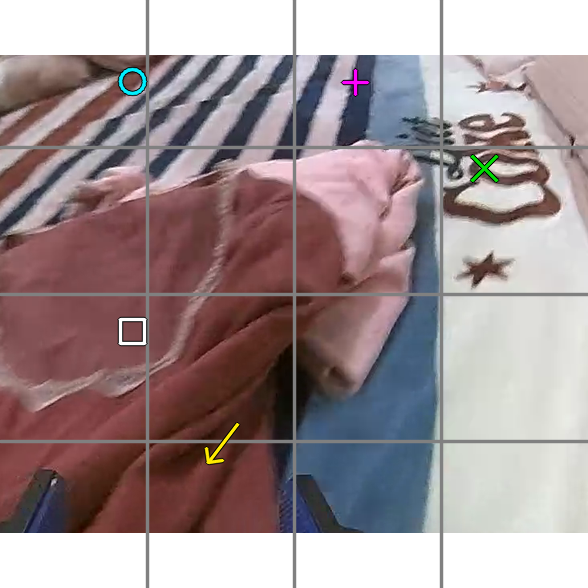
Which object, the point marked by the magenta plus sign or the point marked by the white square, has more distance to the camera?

the point marked by the magenta plus sign

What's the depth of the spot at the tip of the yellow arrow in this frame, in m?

0.203 meters

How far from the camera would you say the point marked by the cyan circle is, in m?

0.820 meters

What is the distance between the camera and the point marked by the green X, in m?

0.408 meters

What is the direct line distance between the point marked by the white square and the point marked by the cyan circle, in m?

0.712 meters

